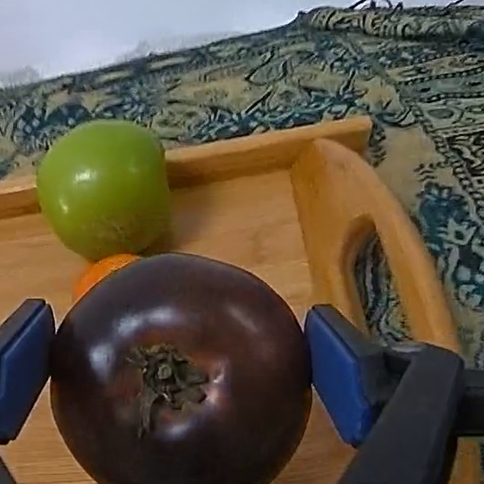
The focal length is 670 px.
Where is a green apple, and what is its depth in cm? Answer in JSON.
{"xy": [106, 200], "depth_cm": 26.2}
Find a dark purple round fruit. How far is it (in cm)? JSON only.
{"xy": [180, 370], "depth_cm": 11.3}
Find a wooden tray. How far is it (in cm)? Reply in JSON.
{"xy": [284, 205], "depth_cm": 29.7}
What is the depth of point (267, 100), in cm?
42.2
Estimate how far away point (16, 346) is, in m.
0.11
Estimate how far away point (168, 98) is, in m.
0.46
